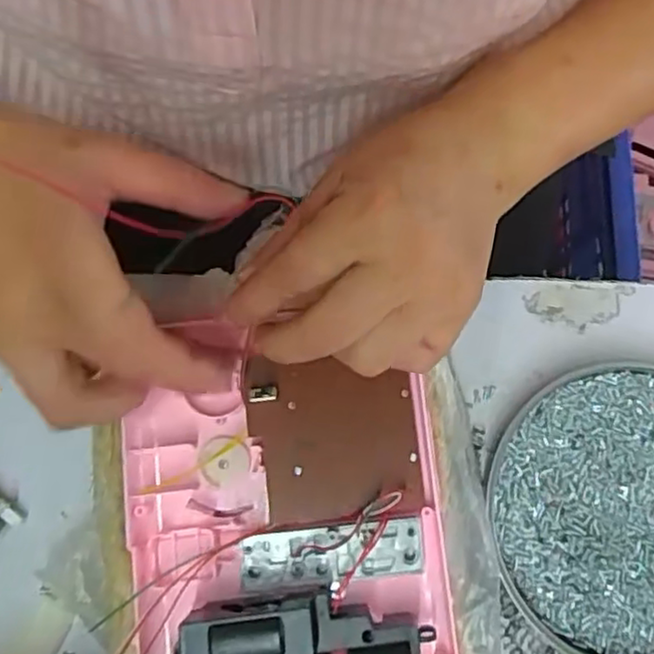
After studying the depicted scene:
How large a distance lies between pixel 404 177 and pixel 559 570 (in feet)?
0.637

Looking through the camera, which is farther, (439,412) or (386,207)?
(439,412)

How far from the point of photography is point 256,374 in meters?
0.303

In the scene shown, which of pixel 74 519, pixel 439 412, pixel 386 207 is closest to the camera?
pixel 386 207

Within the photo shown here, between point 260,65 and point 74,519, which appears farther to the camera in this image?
point 74,519

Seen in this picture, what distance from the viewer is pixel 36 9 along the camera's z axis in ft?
0.840

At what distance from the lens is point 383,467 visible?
29.8 cm

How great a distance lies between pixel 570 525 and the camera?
1.044 ft

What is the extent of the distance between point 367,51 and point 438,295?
9.9 centimetres

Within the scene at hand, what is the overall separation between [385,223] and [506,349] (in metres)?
0.125

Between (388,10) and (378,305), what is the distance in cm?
10.7

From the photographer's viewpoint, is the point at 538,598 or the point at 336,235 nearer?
the point at 336,235

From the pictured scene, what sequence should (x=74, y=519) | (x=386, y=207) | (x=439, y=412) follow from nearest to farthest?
(x=386, y=207), (x=439, y=412), (x=74, y=519)

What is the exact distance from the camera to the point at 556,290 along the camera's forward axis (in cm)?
34.5

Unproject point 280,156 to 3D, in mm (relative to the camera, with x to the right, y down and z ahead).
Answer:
(-23, -86, 340)

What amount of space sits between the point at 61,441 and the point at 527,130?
26.4 centimetres

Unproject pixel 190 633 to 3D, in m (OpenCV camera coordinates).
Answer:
(-0.051, 0.116, 0.262)

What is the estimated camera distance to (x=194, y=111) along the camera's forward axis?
31.3 centimetres

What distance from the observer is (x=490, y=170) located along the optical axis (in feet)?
0.921

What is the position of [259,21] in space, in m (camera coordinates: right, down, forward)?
(-0.024, -0.111, 0.246)

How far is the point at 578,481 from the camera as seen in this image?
318 mm

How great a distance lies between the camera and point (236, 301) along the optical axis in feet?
0.923

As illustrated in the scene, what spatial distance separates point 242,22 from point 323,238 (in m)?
0.083
